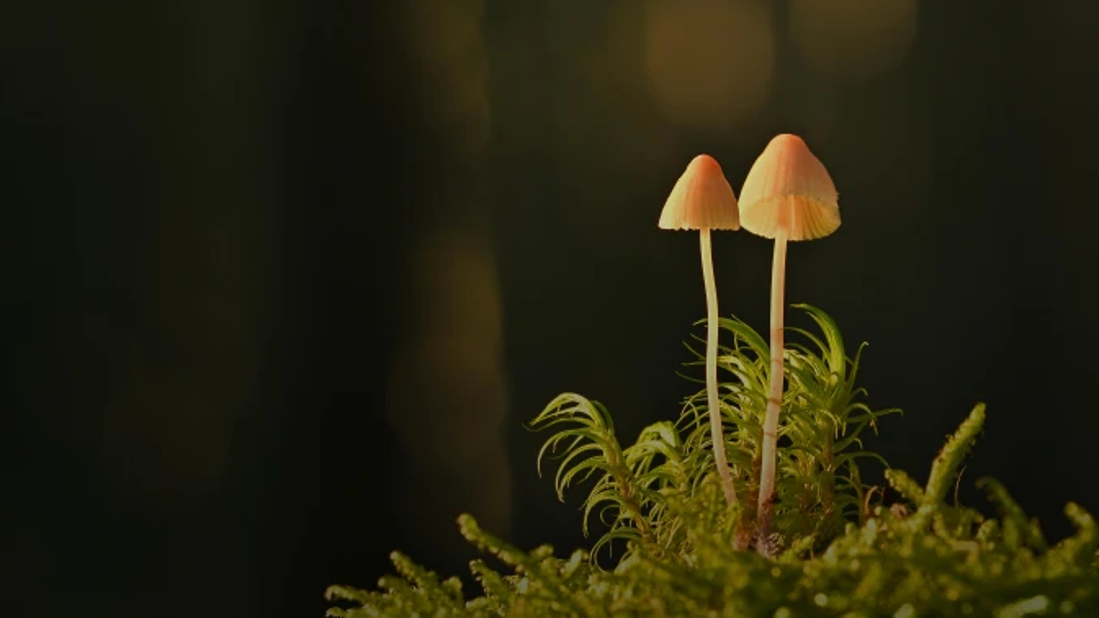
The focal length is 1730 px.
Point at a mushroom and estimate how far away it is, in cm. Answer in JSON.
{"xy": [784, 216], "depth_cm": 21.5}
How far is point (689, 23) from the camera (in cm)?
30.7
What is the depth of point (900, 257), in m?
0.29
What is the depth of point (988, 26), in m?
0.28
